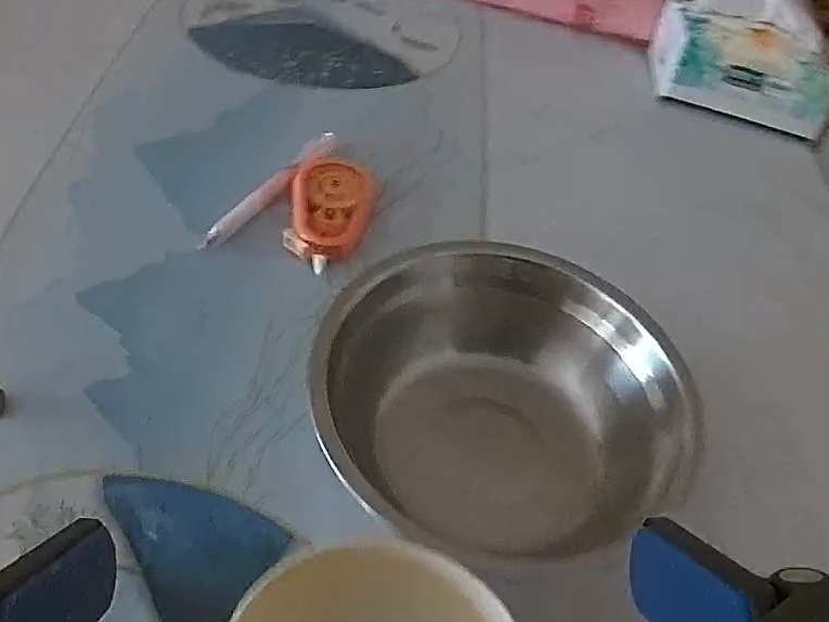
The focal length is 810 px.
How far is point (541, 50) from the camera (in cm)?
70.1
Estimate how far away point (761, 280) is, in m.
0.54
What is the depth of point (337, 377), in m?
0.38
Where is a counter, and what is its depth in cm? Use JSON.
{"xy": [655, 216], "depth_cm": 56.4}
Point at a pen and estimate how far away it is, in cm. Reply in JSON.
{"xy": [244, 211], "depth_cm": 49.1}
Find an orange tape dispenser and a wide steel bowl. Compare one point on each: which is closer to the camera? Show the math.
Orange tape dispenser: at (329, 207), depth ≈ 49.7 cm
Wide steel bowl: at (505, 394), depth ≈ 43.3 cm
Depths: 43.3 < 49.7
Closer to the camera: wide steel bowl
